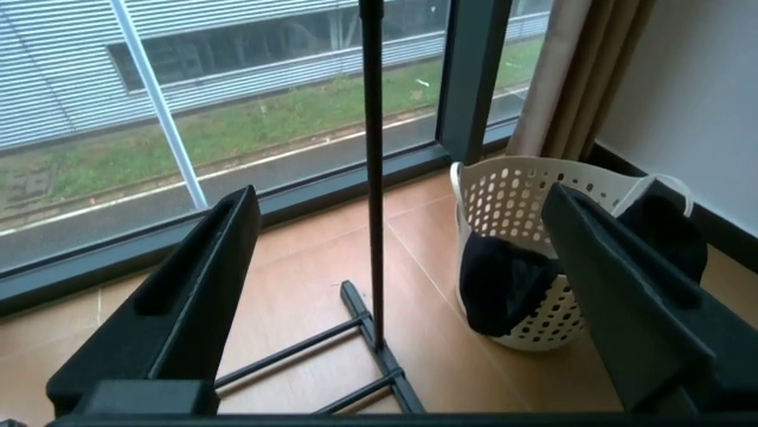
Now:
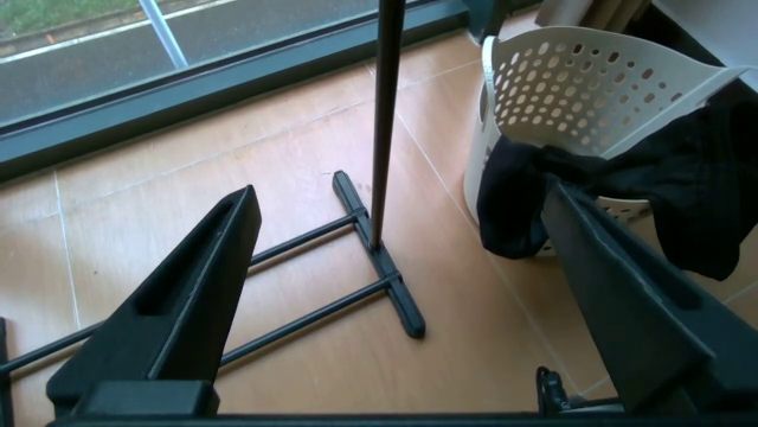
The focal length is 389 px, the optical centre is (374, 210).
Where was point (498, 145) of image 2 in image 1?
[470, 238]
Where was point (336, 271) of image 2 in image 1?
[343, 370]
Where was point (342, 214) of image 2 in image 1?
[349, 318]
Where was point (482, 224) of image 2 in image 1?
[467, 309]
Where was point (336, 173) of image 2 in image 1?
[344, 283]
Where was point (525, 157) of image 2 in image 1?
[493, 245]
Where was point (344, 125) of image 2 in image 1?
[350, 244]
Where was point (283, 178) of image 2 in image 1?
[297, 290]
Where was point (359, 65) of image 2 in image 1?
[365, 198]
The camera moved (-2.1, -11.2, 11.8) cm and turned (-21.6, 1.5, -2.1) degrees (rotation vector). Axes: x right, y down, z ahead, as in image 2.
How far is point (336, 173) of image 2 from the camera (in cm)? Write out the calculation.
Match in image 1: (344, 283)
Lens distortion: small
With the camera's turn undone = (344, 283) rotated by (21.6, -1.5, 2.1) degrees = (334, 133)
Shift in y = 133 - 173 = -40 px
Pixels from centre = 133 - 210 = -77 px
Depth = (focal length * move down - pixels from centre * move ahead) / shift = (389 * (-11.2) - (-77) * 11.8) / (-40) = (-4356.8 - (-908.6)) / (-40) = -3448.2 / (-40) = 86.2 cm
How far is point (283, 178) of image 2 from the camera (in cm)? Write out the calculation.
Match in image 1: (297, 290)
Lens distortion: small
With the camera's turn undone = (297, 290) rotated by (21.6, -1.5, 2.1) degrees = (286, 139)
Shift in y = 139 - 178 = -39 px
Pixels from centre = 139 - 210 = -71 px
Depth = (focal length * move down - pixels from centre * move ahead) / shift = (389 * (-11.2) - (-71) * 11.8) / (-39) = (-4356.8 - (-837.8)) / (-39) = -3519 / (-39) = 90.2 cm
